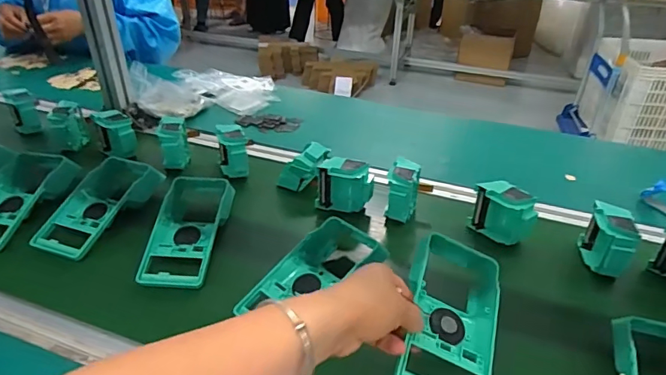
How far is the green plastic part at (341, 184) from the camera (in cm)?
69.0
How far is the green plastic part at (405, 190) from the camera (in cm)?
67.6
